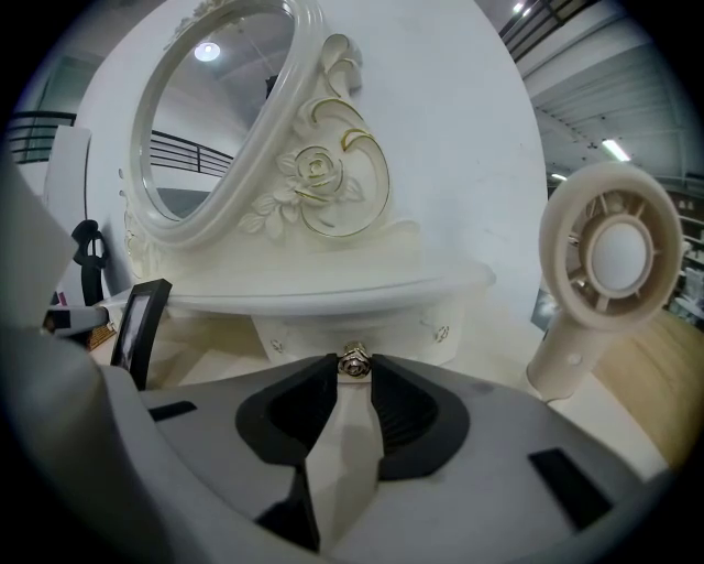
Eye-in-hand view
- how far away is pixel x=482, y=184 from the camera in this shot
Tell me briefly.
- Approximately 19.9 cm.
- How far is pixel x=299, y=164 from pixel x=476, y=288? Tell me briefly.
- Somewhere around 21.4 cm.
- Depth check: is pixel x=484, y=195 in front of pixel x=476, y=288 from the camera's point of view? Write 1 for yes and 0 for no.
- 0
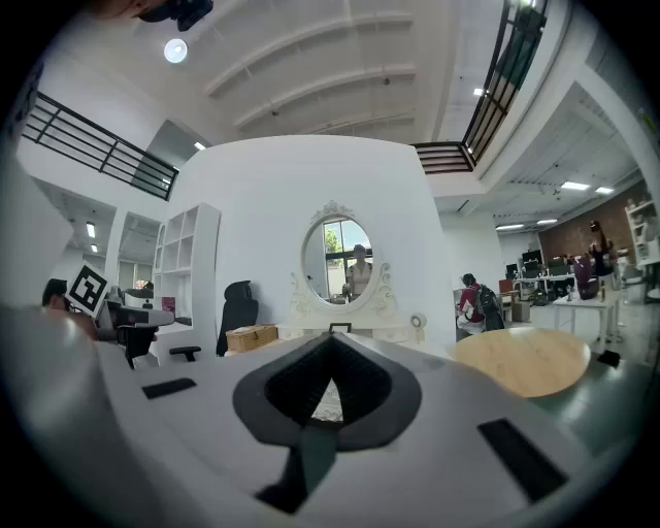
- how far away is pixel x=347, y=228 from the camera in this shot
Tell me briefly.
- Approximately 102.4 cm.
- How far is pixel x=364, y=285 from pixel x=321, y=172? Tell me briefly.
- Somewhere around 89.6 cm.
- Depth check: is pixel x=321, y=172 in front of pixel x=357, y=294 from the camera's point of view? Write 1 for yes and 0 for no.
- 0
